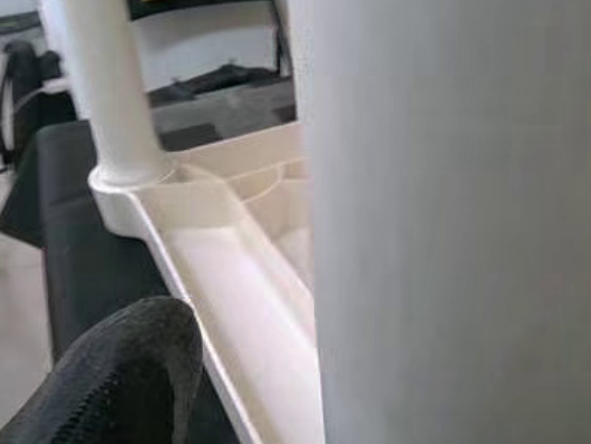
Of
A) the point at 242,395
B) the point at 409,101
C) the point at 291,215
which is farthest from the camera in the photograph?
the point at 291,215

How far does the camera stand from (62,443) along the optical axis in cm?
6.1

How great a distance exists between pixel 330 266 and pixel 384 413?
16mm

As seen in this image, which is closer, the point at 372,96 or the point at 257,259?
the point at 372,96

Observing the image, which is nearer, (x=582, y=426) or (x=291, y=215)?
(x=582, y=426)

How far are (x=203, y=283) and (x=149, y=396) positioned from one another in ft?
0.772

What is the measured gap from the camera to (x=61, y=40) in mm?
342

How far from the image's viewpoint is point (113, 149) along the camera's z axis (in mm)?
371

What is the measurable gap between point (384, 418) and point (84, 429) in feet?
0.099

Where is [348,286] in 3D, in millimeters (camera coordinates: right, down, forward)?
(5, 6, 59)

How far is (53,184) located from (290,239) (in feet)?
0.657

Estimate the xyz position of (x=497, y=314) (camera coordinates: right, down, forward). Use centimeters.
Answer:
(1.7, 0.8, 5.2)

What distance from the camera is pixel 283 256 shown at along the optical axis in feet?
1.078

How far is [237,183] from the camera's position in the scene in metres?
0.370

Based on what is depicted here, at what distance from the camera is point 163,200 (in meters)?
0.367

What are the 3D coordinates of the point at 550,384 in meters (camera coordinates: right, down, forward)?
(0.023, 0.015, 0.055)

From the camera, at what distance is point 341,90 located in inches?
2.04

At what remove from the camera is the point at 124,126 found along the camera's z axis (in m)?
0.367

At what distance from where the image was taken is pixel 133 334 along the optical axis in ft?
0.261

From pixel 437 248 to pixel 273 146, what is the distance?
347 mm

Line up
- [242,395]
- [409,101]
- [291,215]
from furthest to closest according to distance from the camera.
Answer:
[291,215] → [242,395] → [409,101]

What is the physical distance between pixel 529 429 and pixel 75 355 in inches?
2.03

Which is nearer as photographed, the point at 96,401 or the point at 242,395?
the point at 96,401
